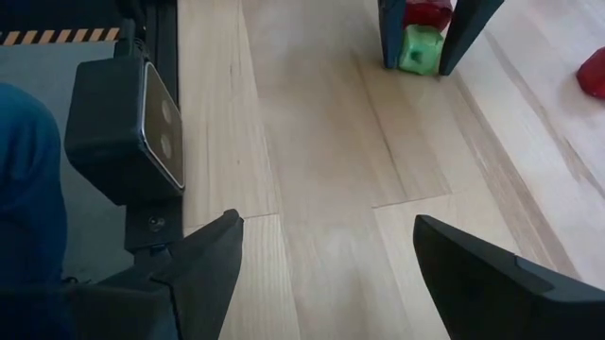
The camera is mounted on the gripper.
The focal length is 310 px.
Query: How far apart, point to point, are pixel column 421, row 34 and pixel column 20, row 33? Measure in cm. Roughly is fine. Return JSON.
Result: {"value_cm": 171}
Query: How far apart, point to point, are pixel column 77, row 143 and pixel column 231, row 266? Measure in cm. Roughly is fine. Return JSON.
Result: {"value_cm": 6}
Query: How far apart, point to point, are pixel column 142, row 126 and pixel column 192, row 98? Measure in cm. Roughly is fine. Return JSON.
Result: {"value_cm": 8}
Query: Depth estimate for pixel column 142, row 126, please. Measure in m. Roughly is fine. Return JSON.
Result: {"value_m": 0.10}
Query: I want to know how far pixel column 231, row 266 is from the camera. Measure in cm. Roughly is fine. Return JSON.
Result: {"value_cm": 9}
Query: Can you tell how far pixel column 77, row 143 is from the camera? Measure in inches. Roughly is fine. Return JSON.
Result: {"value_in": 4}
